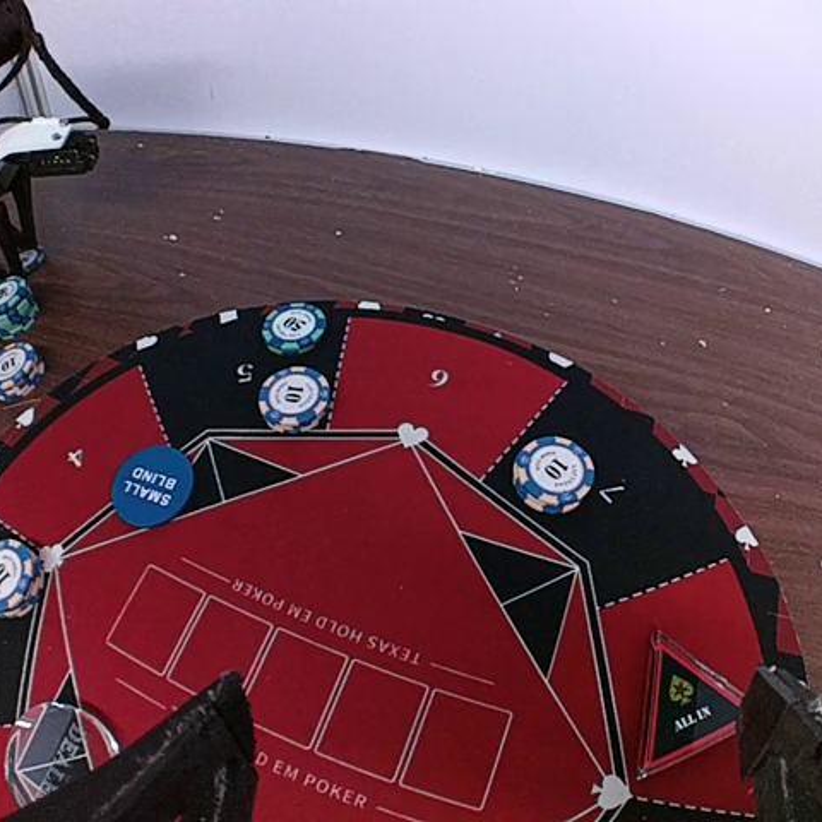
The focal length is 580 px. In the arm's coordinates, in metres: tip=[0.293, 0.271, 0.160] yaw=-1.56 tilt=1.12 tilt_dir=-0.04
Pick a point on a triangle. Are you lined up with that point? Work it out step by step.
Triangle: at (512, 572)
Going straight down, the gripper lands at: (467, 773)
Offset right in the picture ≈ 0.021 m
Offset up in the picture ≈ 0.094 m
Picture right, in the arm's axes = (cos(yaw), sin(yaw)) = (cos(-1.56), sin(-1.56)) = (0.011, -1.000)
Picture up, in the arm's axes = (-sin(yaw), cos(yaw)) = (1.000, 0.011)
Move = offset right · picture right + offset up · picture up = 0.021 · (0.011, -1.000) + 0.094 · (1.000, 0.011) = (0.094, -0.020) m
Goal = tip + move = (0.293, 0.271) + (0.094, -0.020) = (0.387, 0.251) m
Length of the move = √(0.094² + (-0.020)²) = 0.096 m
Lined up (within 0.02 m)? 0.096 ≥ 0.02, so no
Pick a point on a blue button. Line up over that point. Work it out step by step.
Blue button: at (154, 480)
Going straight down, the gripper lands at: (467, 773)
Offset right in the picture ≈ -0.166 m
Offset up in the picture ≈ 0.127 m
Picture right, in the arm's axes = (cos(yaw), sin(yaw)) = (cos(-1.56), sin(-1.56)) = (0.011, -1.000)
Picture up, in the arm's axes = (-sin(yaw), cos(yaw)) = (1.000, 0.011)
Move = offset right · picture right + offset up · picture up = -0.166 · (0.011, -1.000) + 0.127 · (1.000, 0.011) = (0.125, 0.167) m
Goal = tip + move = (0.293, 0.271) + (0.125, 0.167) = (0.418, 0.438) m
Length of the move = √(0.125² + 0.167²) = 0.209 m
Lined up already (within 0.02 m)? 0.209 ≥ 0.02, so no
